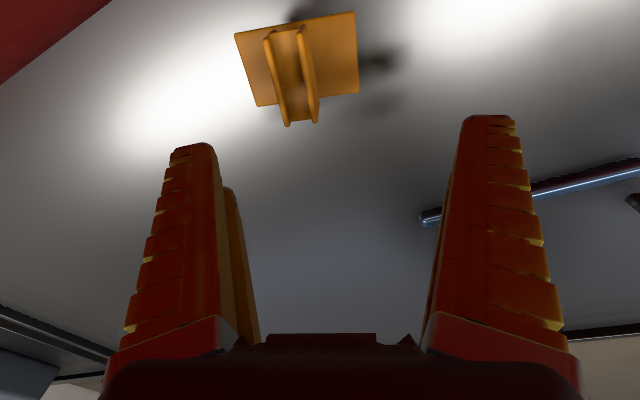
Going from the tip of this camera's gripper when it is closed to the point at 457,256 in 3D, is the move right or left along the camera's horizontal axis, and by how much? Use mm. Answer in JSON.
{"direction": "right", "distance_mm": 28}

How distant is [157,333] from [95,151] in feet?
0.849

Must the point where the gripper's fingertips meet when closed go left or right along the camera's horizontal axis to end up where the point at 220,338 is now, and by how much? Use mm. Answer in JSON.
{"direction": "left", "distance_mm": 30}

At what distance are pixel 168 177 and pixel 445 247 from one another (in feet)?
0.362

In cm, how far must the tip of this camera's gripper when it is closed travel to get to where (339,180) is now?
10.8

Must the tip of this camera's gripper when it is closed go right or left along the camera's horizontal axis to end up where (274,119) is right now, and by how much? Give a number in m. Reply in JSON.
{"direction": "left", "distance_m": 0.045}

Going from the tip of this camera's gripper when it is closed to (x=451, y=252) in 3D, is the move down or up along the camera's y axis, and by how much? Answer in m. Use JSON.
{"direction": "down", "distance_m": 0.033}

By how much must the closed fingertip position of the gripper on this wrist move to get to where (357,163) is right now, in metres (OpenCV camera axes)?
(0.026, -0.014, 0.094)

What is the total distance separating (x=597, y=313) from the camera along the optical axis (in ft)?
1.301

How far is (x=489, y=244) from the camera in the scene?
68mm

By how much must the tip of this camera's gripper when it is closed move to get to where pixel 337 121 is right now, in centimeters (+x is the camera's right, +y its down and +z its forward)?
(0.6, -4.4, 6.8)

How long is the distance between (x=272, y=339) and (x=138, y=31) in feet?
0.713

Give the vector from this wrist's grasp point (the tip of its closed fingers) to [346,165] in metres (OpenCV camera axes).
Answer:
(0.017, -0.012, 0.096)

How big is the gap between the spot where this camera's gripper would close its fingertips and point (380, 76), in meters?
0.089

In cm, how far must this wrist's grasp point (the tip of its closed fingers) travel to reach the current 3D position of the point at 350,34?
9.1

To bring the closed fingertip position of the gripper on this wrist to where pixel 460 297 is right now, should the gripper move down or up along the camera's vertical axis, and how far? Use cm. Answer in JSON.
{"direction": "down", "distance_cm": 4.2}

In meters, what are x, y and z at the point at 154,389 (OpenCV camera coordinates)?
(-0.031, 0.036, 0.050)

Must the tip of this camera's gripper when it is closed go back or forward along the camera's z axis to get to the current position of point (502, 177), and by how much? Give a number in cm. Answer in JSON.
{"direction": "back", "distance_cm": 5.9}

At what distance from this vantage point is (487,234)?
0.234 feet

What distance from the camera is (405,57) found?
181 millimetres
